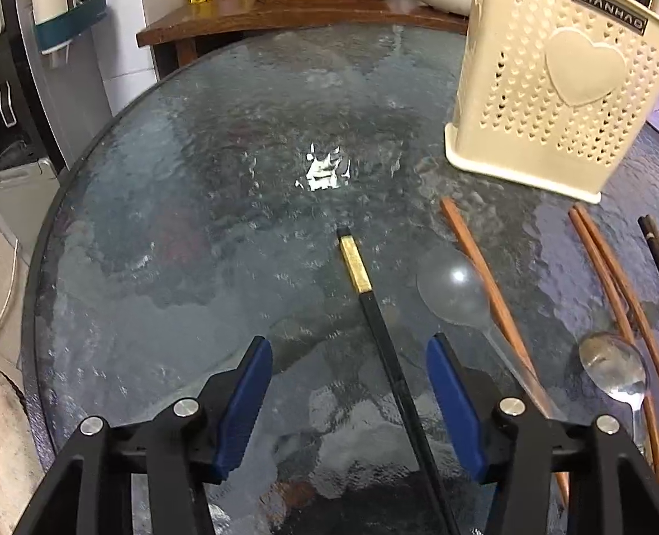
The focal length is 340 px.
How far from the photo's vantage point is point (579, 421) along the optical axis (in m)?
0.118

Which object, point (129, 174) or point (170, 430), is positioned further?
point (129, 174)

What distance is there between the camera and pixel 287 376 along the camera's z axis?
13.9 cm

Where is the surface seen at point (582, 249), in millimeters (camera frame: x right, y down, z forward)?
(165, -10, 180)

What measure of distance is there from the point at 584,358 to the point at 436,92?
28.1cm

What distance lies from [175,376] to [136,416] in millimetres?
28

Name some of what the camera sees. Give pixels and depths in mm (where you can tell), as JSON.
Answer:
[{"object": "black gold-tipped chopstick", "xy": [380, 334], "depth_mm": 148}, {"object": "brown chopstick", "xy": [487, 281], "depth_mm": 160}, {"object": "round glass tabletop", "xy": [218, 189]}, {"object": "clear spoon", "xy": [456, 292]}, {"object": "metal spoon", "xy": [612, 367], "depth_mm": 122}]

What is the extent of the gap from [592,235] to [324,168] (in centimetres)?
19.1

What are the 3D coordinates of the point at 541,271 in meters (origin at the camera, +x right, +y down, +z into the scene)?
(0.121, 0.003, 0.170)

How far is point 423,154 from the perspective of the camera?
0.760ft

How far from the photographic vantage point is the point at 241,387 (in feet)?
0.287

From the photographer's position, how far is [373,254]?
17.7 cm

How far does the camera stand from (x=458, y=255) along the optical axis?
17.6cm

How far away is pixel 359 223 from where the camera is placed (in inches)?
7.51

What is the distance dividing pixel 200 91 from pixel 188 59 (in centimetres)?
45.6

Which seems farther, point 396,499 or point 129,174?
point 129,174

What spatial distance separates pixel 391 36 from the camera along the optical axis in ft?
1.400

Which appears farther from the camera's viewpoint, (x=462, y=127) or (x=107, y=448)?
(x=462, y=127)
